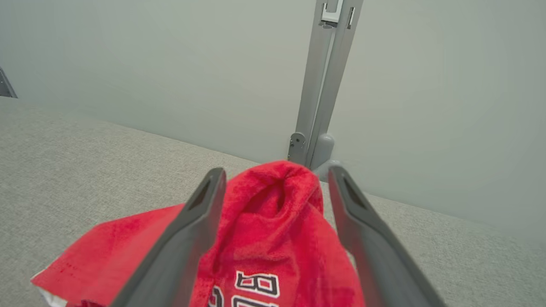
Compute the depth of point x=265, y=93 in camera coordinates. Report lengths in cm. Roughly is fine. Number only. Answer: 57
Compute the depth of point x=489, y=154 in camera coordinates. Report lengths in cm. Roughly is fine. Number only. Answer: 52
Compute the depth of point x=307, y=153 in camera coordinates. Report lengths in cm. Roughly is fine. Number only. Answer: 64
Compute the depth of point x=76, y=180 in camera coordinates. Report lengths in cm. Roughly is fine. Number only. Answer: 27
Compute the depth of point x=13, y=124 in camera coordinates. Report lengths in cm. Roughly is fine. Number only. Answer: 35
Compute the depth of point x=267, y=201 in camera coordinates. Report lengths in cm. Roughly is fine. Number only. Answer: 18
